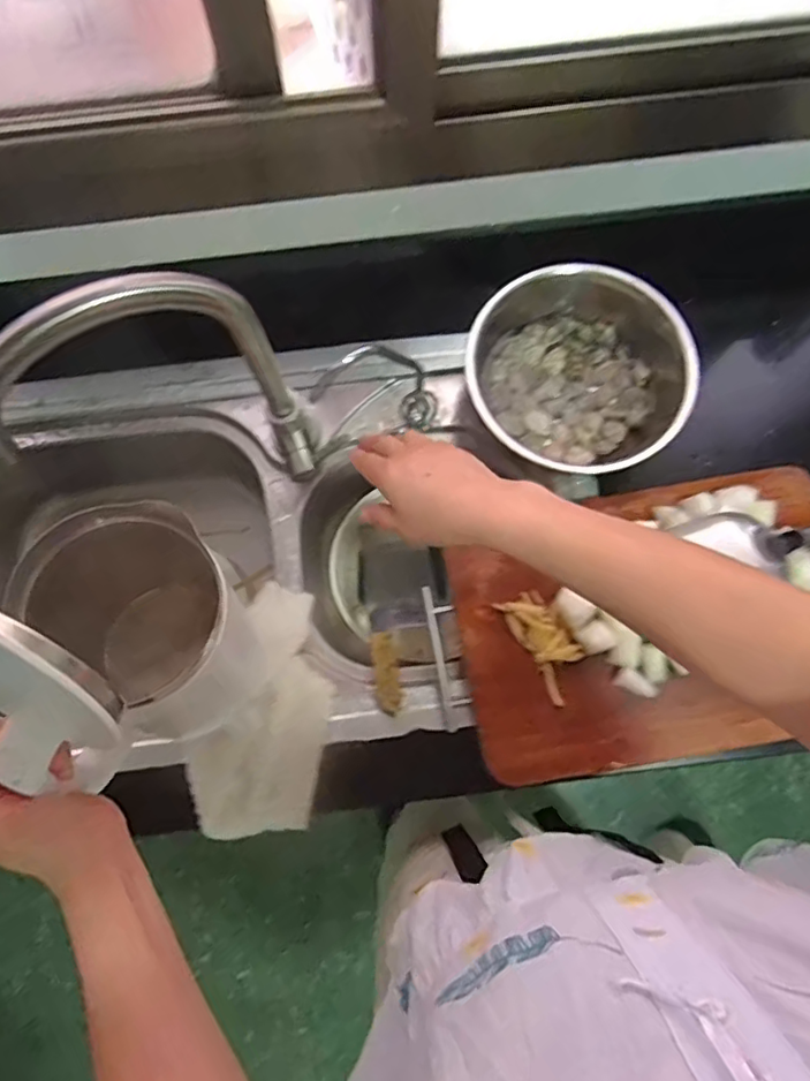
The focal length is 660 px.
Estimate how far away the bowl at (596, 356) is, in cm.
70.1
